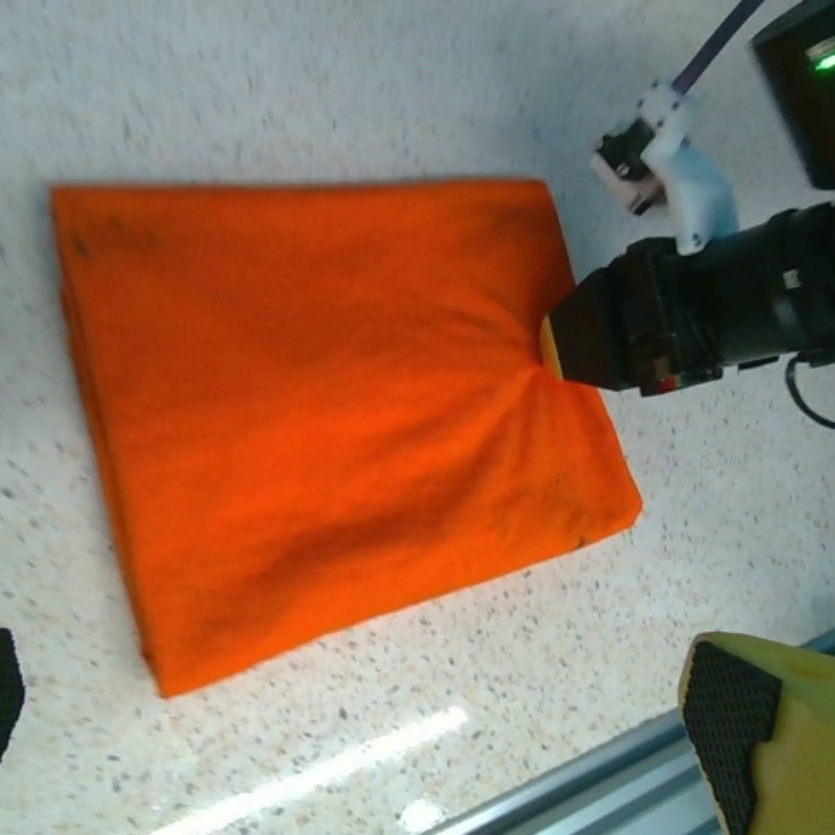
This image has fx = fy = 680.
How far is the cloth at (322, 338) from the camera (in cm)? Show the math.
Real size: about 21.4 cm
Edge pixels: (277, 186), (401, 606)
Apparent size = sqrt((401 - 277)^2 + (606 - 186)^2) = 438 px
Distance = focal length * real size / apparent size = 680 * 21.4 / 438 = 33.2 cm
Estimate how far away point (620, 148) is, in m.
0.315
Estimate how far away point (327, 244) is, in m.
0.340
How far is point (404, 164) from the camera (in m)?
0.384
